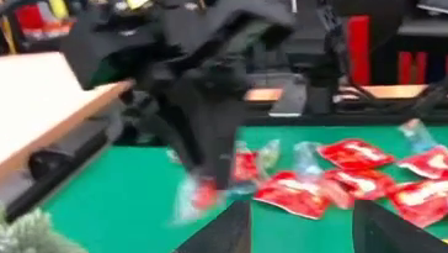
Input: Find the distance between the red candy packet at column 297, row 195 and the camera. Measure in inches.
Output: 18.8
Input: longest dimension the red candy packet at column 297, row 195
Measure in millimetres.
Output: 86
